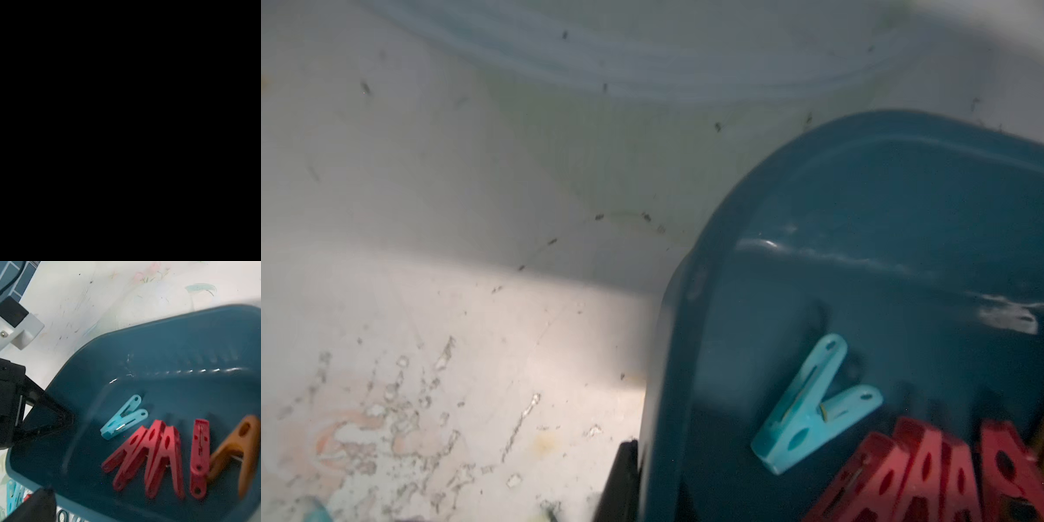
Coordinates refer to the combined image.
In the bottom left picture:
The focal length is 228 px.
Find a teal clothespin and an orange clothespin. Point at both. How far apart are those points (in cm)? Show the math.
Teal clothespin: pixel (124, 417), depth: about 26.2 cm
Orange clothespin: pixel (239, 451), depth: about 17.4 cm
Gap in the image plane: about 10.1 cm
Depth gap = 26.2 - 17.4 = 8.8 cm
Total distance = sqrt(gap in the image plane^2 + depth gap^2) = sqrt(10.1^2 + 8.8^2) = 13.4 cm
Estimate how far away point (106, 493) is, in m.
0.217
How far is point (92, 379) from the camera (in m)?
0.295
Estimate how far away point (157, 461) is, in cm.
20.8
